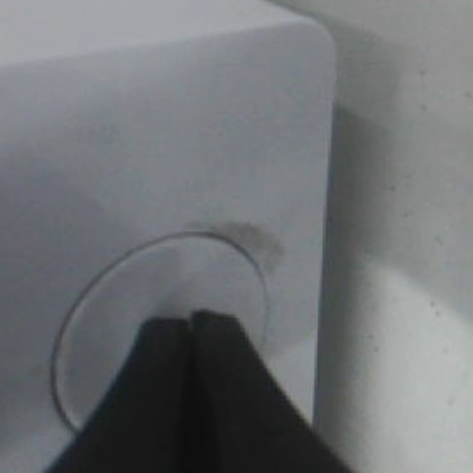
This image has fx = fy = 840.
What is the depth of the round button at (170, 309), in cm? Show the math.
Actual size ≈ 3.4 cm
Edges: (53, 363), (259, 270)
Size in pixels = √((259 - 53)² + (363 - 270)²) = 226 px
Depth = focal length × actual size / size in pixels = 840 × 3.4 / 226 = 12.6 cm
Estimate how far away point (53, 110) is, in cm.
10.7
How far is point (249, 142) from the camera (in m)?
0.123
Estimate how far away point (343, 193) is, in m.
0.160
